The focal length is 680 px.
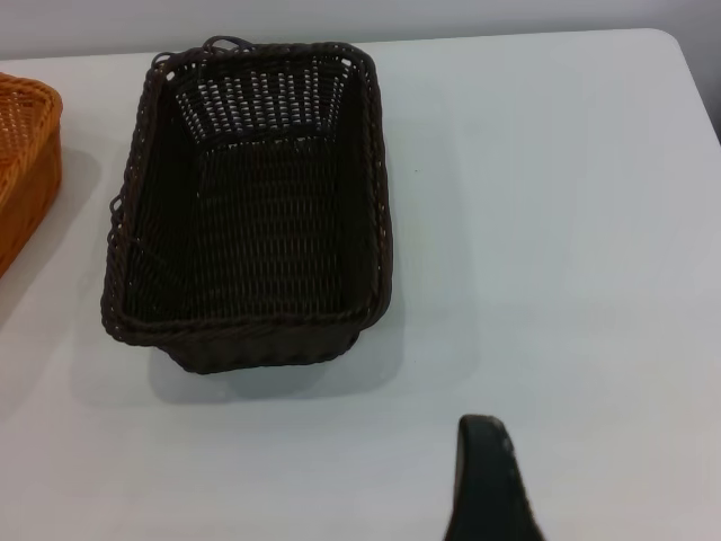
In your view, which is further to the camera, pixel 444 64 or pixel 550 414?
pixel 444 64

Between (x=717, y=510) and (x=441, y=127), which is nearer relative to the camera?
(x=717, y=510)

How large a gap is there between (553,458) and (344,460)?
0.475 ft

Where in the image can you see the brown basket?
[23, 158]

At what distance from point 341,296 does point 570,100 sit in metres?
0.311

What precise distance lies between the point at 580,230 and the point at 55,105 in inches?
18.22

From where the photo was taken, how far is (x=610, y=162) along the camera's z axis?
0.621 meters

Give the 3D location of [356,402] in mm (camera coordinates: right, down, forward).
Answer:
(2, 94, 505)

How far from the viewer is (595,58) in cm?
69.9

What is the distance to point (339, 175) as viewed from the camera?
61.6cm

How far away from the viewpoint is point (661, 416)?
48.8 cm

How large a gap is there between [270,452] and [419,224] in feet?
0.757

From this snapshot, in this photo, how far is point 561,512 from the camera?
0.456 metres

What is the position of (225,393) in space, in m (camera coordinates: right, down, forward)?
(-0.096, 0.088, 0.515)

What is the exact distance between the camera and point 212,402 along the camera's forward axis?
51.2 centimetres

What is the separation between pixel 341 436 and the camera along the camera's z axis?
492 millimetres

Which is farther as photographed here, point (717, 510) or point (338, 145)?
point (338, 145)

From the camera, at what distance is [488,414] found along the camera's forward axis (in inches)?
19.50
